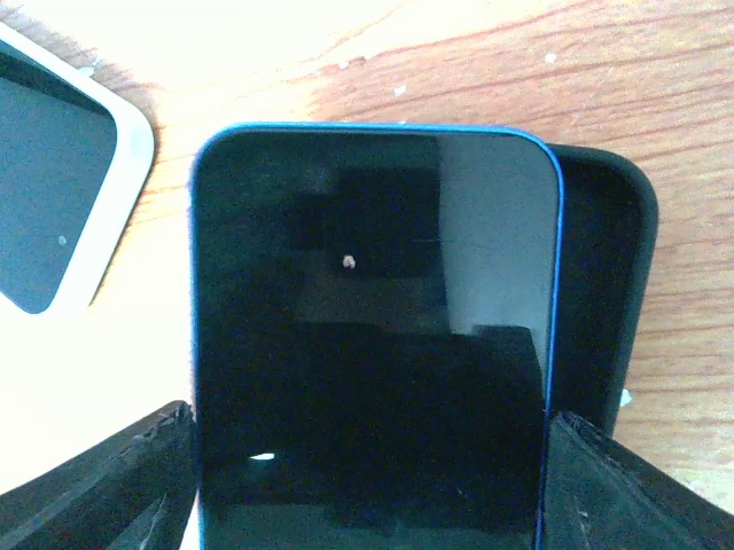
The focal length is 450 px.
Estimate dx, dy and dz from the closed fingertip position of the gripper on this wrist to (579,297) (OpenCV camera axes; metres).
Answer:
(0.045, -0.027, 0.002)

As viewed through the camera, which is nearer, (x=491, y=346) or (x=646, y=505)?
(x=646, y=505)

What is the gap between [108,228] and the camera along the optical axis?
13.3 centimetres

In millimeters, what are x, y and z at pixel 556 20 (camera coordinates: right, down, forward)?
(43, -57, 100)

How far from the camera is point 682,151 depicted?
93 mm

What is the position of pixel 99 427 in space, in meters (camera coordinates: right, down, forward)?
(-0.088, 0.051, 0.146)

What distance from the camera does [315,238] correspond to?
81 mm

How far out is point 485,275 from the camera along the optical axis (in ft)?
0.270

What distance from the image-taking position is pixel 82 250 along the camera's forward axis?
13.0 centimetres

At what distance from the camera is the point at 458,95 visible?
0.107 meters

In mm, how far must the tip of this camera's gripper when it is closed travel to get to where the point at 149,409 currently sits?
83

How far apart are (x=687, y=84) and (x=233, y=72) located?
0.112 m

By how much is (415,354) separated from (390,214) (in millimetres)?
26

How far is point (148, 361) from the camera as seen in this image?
0.139 m

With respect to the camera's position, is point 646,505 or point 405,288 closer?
point 646,505

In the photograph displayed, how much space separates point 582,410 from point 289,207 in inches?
3.00

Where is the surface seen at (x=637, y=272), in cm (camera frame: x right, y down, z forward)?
(5.6, 0.0, 9.3)

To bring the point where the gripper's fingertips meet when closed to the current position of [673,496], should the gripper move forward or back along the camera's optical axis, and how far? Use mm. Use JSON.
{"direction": "back", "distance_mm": 35}

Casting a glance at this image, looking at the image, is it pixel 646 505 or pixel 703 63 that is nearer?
pixel 646 505

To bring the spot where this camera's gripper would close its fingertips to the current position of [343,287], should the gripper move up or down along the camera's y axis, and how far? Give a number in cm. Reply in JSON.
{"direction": "up", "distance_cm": 3.0}

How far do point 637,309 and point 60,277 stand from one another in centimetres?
15.4

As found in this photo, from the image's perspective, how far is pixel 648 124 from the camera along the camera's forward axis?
9.5 centimetres

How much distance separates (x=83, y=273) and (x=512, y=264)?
123 mm

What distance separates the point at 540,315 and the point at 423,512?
0.046 meters

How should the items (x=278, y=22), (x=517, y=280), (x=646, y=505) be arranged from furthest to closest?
(x=278, y=22)
(x=517, y=280)
(x=646, y=505)

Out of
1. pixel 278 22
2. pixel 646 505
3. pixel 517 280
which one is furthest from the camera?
pixel 278 22

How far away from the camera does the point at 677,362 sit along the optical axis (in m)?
0.095
